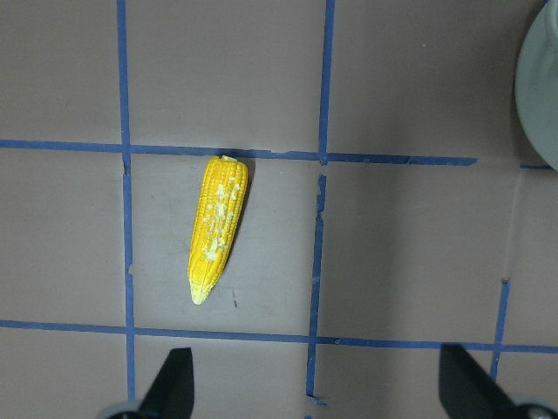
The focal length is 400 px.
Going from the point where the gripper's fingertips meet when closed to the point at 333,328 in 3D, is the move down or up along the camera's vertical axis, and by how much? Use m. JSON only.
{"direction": "down", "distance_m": 0.099}

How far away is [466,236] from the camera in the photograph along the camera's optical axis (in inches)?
19.75

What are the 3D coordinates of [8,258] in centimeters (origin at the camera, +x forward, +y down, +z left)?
(52.2, 6.5, 35.7)

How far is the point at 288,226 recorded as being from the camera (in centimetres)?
50.6

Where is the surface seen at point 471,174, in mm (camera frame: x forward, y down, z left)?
(488, -42, -228)

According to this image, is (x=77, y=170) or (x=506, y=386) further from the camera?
(x=506, y=386)

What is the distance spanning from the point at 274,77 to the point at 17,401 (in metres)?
0.56

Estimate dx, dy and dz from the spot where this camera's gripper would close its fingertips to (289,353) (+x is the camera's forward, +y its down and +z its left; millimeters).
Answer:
(376, 135, 4)

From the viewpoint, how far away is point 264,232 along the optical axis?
0.51 m

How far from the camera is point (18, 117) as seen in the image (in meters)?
0.49

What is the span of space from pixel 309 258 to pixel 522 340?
0.980ft

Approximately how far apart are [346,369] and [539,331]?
0.26 metres

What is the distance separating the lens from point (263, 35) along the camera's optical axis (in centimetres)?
46.5

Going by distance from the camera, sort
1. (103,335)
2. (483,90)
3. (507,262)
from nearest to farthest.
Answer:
(483,90), (507,262), (103,335)

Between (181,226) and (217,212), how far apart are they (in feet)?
0.25

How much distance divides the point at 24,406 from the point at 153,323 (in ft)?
0.75

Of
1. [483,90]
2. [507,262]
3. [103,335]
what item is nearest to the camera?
[483,90]

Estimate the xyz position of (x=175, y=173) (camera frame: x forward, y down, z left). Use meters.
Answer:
(0.498, -0.044, 0.132)

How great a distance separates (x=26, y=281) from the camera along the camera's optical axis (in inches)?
20.76

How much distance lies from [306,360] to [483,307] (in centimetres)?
23.9

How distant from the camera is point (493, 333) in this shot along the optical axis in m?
0.52

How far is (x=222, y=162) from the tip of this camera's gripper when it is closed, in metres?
0.33

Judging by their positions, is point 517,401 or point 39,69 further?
point 517,401

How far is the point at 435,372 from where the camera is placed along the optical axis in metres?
0.54

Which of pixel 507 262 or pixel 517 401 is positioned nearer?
pixel 507 262

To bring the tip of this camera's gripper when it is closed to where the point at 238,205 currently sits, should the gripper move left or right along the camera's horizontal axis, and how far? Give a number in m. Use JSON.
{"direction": "left", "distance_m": 0.063}

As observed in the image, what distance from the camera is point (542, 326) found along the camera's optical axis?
0.52 metres
